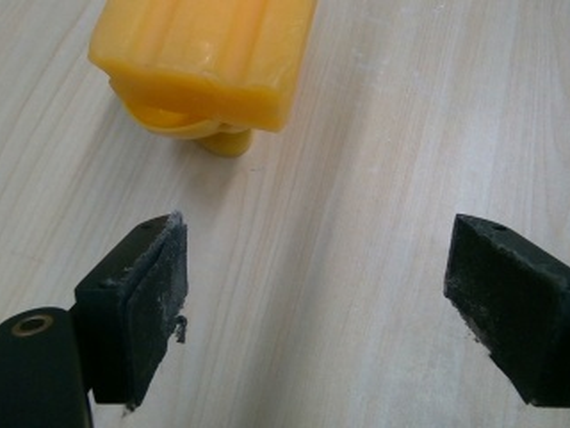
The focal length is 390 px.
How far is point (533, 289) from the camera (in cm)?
7.2
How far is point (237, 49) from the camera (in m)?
0.13
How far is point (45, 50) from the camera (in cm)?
23.3
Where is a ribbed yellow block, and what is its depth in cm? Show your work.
Position in the image: (198, 57)
Edge pixels: (107, 72), (298, 72)
Apparent size = 298 - 107 = 191 px
Actual size ≈ 6.6 cm
Depth = focal length * actual size / apparent size = 390 * 6.6 / 191 = 13.5 cm
